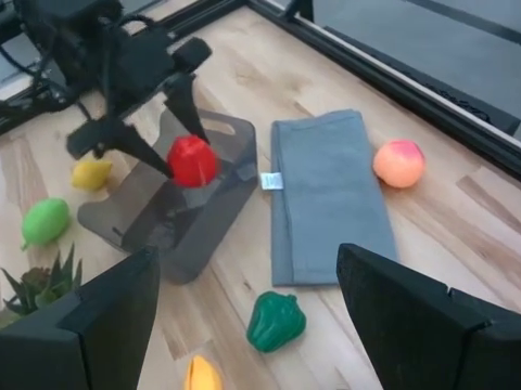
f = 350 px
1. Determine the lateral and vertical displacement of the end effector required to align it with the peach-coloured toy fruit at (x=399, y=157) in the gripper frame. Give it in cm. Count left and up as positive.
-18.4, -3.7
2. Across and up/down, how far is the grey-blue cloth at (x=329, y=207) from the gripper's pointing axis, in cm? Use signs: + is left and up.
-11.5, -9.4
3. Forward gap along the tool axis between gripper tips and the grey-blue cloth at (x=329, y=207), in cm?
26.8
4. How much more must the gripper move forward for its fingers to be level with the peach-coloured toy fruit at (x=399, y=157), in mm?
267
